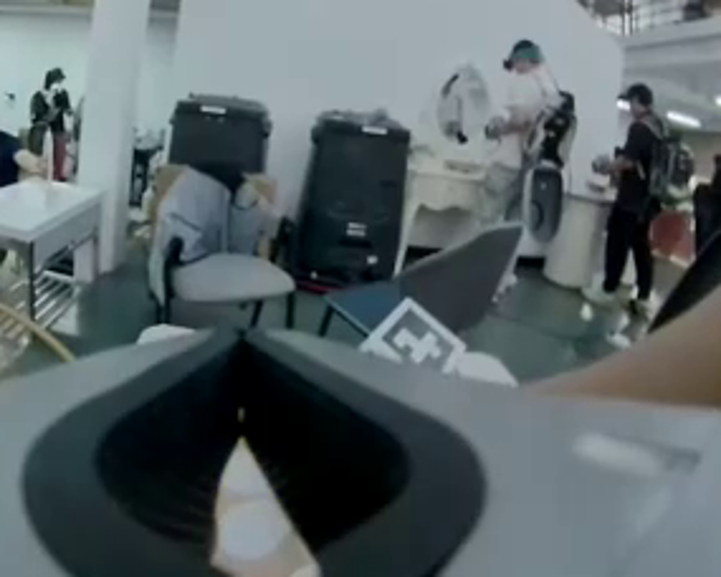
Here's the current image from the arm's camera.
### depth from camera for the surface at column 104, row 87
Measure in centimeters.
139.3 cm.

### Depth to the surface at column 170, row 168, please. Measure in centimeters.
166.6 cm.

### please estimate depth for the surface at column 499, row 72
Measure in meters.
2.855 m.

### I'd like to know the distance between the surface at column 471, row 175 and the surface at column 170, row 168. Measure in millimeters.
2078 mm.

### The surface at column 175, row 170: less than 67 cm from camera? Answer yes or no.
No.

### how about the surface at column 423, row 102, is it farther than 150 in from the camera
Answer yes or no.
No.

